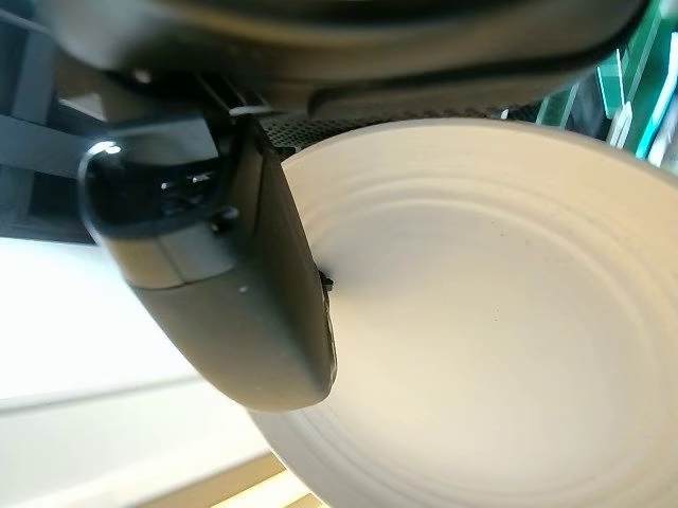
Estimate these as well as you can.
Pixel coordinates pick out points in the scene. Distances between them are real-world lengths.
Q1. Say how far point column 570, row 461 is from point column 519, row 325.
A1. Around 7 centimeters

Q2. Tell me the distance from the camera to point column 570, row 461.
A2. Around 13 centimeters

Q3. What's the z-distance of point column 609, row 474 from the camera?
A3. Around 12 centimeters

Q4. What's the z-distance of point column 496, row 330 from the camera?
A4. Around 12 centimeters

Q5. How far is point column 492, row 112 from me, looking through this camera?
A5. Around 7 centimeters

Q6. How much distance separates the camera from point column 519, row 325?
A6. Around 11 centimeters

